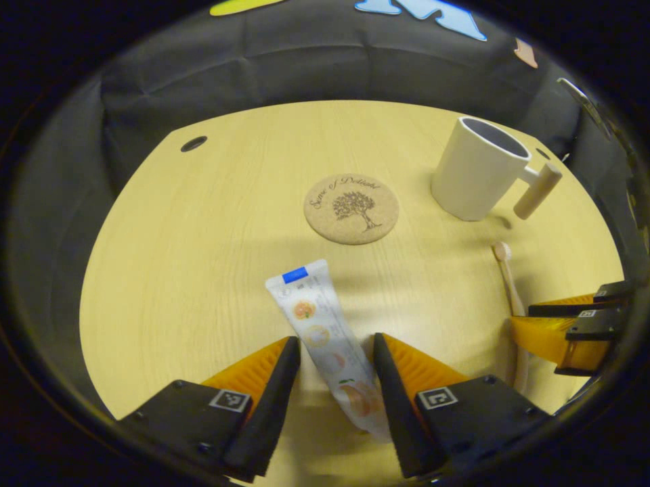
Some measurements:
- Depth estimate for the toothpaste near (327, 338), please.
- Approximately 142 mm.
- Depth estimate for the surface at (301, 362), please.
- Approximately 137 mm.
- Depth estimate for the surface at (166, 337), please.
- Approximately 148 mm.
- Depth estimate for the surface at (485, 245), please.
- Approximately 187 mm.
